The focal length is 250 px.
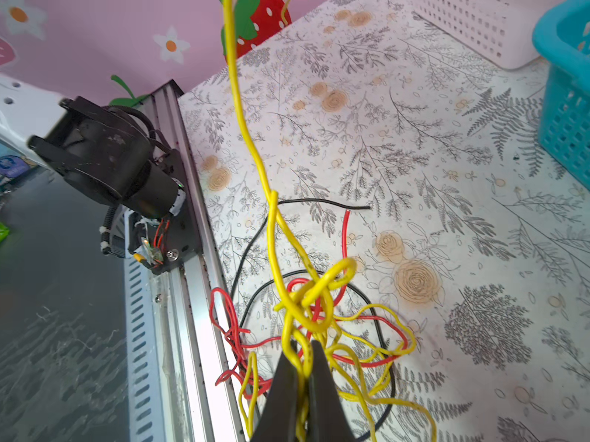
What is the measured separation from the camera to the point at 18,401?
32.0 cm

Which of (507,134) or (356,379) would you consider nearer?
(356,379)

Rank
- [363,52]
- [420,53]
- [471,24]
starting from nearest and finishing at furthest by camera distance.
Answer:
[471,24] → [420,53] → [363,52]

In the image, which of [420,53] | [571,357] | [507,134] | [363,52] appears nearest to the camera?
[571,357]

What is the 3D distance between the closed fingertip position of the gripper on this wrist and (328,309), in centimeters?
1.9

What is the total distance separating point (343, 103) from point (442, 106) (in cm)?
12.8

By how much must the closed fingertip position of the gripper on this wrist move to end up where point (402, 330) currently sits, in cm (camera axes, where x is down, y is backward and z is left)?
(4.2, -12.2, -9.3)

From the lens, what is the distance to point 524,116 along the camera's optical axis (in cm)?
25.7

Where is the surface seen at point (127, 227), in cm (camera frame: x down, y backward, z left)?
(0.9, -39.3, 25.9)

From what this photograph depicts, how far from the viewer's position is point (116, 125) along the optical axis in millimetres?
266

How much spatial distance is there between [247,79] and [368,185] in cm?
31.7

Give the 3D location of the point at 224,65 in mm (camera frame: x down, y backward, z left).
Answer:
(-329, -557, 159)

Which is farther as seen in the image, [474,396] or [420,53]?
[420,53]

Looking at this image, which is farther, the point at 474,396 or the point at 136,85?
the point at 136,85

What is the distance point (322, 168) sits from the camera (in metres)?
0.32

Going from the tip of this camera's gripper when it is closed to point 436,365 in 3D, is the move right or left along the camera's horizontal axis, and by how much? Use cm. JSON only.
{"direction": "right", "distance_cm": 11.3}

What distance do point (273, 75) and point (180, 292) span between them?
360 millimetres

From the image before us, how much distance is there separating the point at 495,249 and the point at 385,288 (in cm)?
10.3

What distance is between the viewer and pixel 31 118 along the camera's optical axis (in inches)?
9.50

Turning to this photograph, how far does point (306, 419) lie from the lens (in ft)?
0.25

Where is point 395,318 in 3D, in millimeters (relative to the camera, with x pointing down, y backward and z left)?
(82, -222, -91)

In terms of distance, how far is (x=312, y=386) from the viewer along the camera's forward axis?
0.234 ft

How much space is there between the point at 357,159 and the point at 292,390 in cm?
27.4

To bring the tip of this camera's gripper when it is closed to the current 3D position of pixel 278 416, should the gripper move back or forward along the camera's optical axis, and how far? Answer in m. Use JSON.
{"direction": "back", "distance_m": 0.033}

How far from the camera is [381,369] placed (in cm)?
21.1

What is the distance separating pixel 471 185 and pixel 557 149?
7.2cm

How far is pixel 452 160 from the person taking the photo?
10.39 inches
